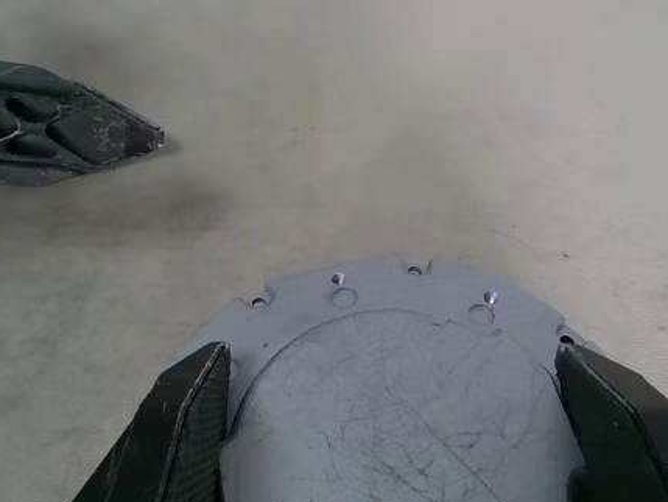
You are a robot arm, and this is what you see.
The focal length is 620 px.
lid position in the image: (399, 440)
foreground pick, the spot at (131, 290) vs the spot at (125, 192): the spot at (131, 290)
